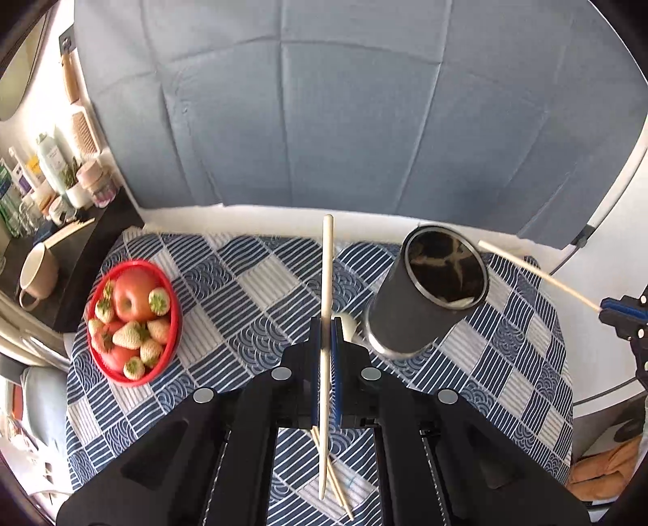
closer one? pixel (523, 348) / the red plastic fruit bowl @ (134, 324)
=> The red plastic fruit bowl @ (134, 324).
Quick one: depth of pixel (139, 405), in mm?
=> 242 millimetres.
depth of pixel (363, 66)
(Unit: mm)
=> 252 millimetres.
